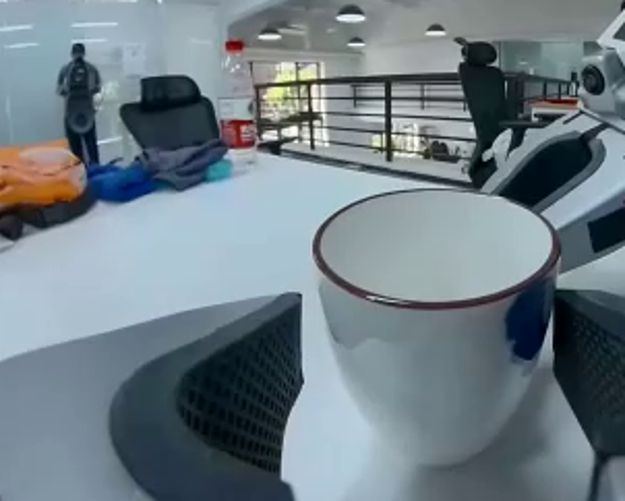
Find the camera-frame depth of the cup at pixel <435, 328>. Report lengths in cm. 6.1 cm
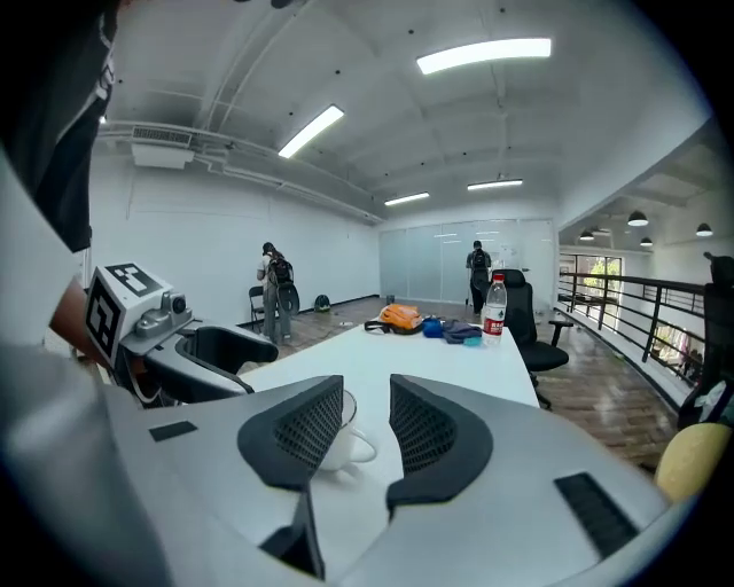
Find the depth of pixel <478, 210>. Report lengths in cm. 427.0 cm
